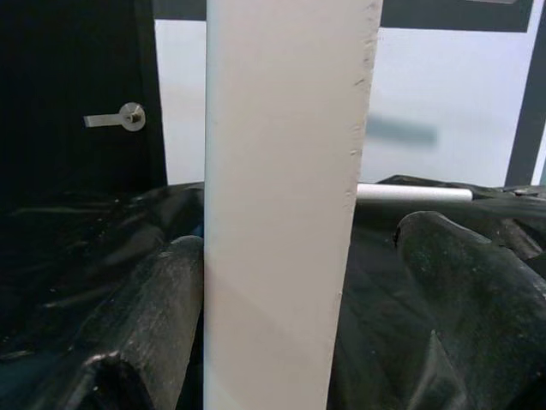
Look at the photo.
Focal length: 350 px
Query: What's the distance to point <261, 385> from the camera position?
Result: 97mm
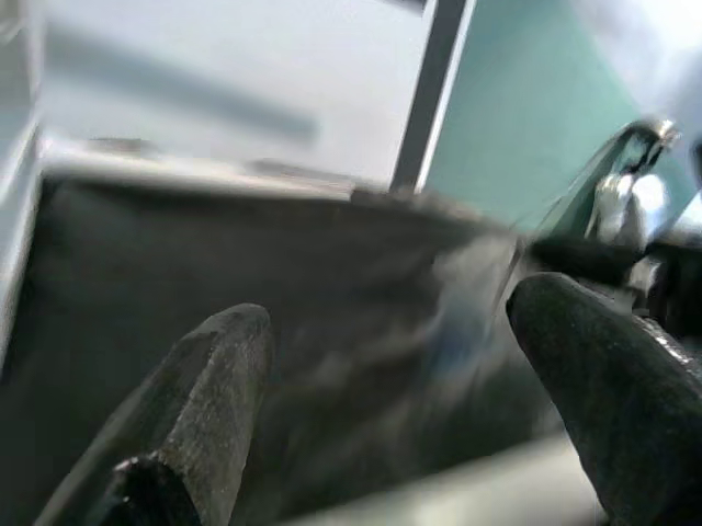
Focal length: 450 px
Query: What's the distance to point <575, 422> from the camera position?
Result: 79mm
